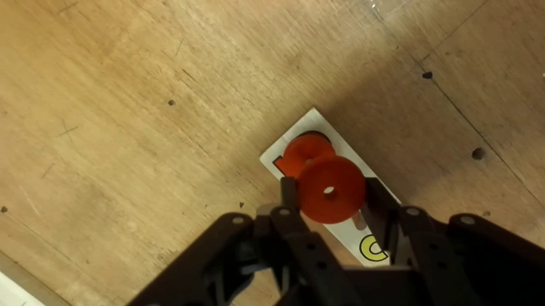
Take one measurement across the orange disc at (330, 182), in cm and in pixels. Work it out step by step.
Physical size: about 3.5 cm
Edges: (329, 156), (332, 223)
Size in the image = sqrt((332 - 329)^2 + (223 - 156)^2) = 67 px
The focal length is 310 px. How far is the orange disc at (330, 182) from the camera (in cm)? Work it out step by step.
Distance = focal length * physical size / size in the image = 310 * 3.5 / 67 = 16.2 cm
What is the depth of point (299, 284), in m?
0.086
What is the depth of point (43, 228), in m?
0.259
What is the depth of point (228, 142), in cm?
23.2
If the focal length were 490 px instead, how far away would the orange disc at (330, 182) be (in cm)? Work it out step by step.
Distance = focal length * physical size / size in the image = 490 * 3.5 / 67 = 25.6 cm
